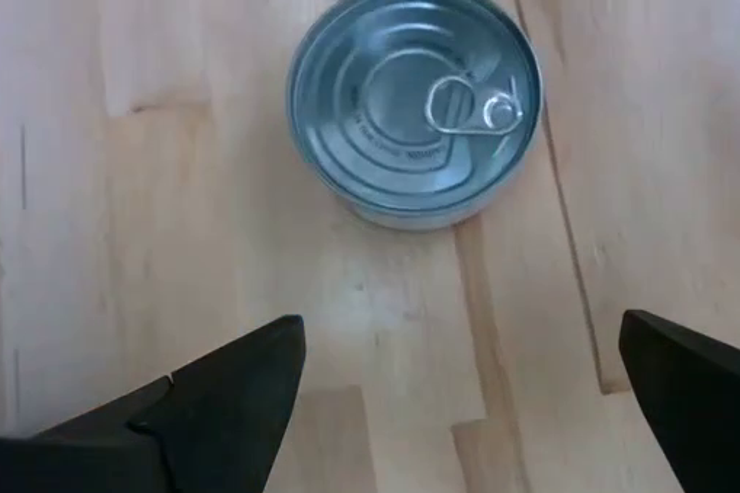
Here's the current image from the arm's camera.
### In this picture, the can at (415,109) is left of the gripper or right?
Left for the can at (415,109).

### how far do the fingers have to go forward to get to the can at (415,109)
About 7.6 cm, forward only.

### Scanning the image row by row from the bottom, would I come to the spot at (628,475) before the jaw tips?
Yes.

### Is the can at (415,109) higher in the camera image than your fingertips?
Yes.

